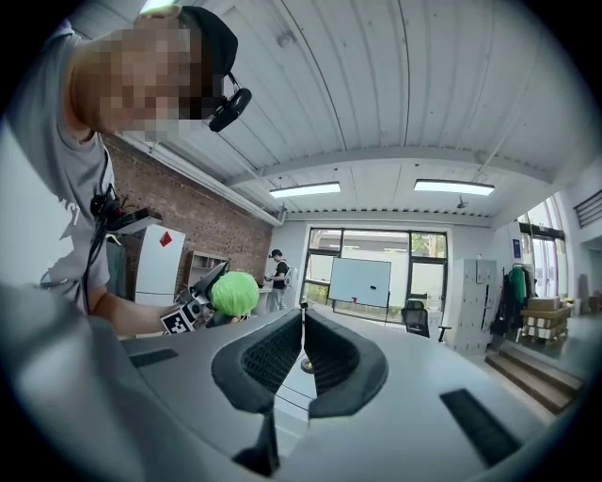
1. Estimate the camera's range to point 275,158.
6.4 feet
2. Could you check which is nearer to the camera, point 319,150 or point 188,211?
point 319,150
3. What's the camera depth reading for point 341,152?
5.3 feet
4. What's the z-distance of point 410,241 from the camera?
9.4 feet
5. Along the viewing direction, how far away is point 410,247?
9.3 feet
